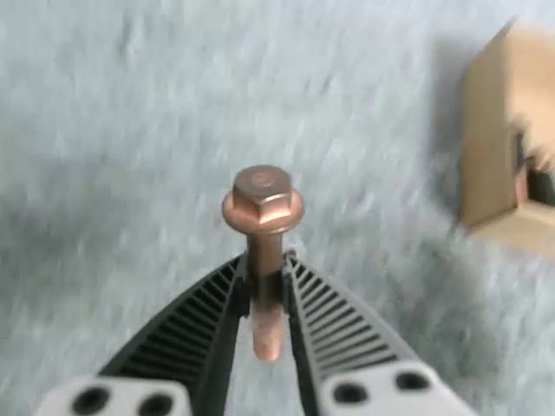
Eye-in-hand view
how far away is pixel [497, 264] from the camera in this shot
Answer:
28.3 cm
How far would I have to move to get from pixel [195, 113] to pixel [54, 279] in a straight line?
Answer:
14.0 cm
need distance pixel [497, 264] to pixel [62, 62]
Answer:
33.9 cm
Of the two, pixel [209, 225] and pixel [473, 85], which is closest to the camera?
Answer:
Pixel [209, 225]
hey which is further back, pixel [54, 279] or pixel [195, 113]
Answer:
Pixel [195, 113]
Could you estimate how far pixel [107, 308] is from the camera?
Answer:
21.8 cm
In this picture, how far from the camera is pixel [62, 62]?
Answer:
27.3 cm
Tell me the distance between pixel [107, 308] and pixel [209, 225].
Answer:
7.5 cm
